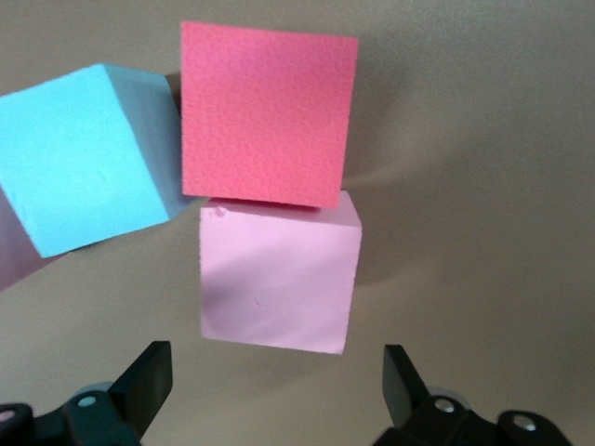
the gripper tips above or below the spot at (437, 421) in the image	above
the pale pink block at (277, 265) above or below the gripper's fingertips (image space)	above
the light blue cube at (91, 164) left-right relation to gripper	left
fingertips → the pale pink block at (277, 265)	51 millimetres
